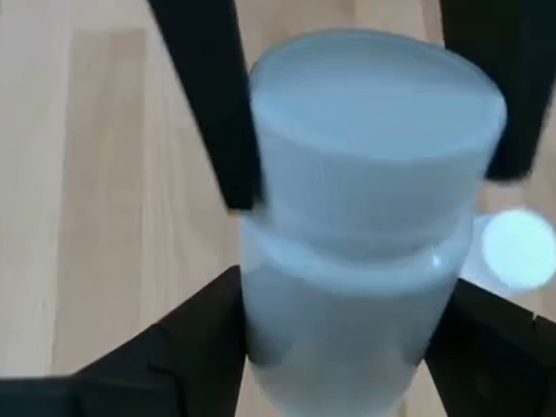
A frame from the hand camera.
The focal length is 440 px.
**Question:** Would pixel (482,158) be farther from the viewpoint than pixel (30,114)?
**Answer:** No.

**Question:** Need depth of pixel (435,0) from the camera. Round it.
**Answer:** Pixel (435,0) sits about 28 centimeters away.

**Question:** Let me check the distance from pixel (435,0) to pixel (239,414). Round it.
**Answer:** About 28 centimeters, straight-line.

